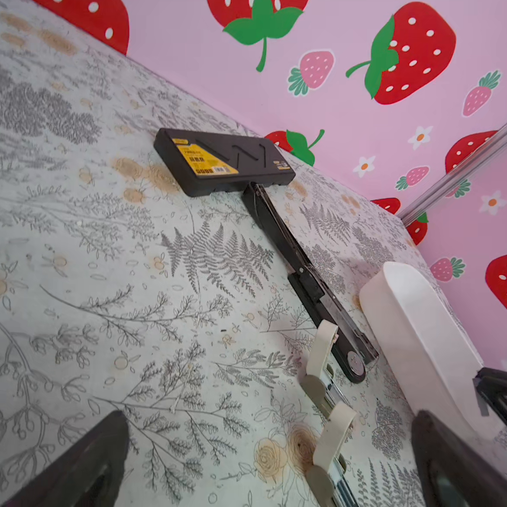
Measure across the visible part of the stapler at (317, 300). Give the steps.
Physical span ≈ 27.9 cm
Edges: (243, 193), (365, 369)
Span in pixels = √((365 - 243)² + (369 - 193)²) = 214 px
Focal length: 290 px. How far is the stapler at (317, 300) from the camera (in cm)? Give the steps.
Depth = focal length · physical span / span in pixels = 290 · 27.9 / 214 = 37.8 cm
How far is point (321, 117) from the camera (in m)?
0.65
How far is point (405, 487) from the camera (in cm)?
31.7
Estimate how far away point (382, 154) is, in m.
0.76
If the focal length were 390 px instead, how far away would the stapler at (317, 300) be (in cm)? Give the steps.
Depth = focal length · physical span / span in pixels = 390 · 27.9 / 214 = 50.8 cm
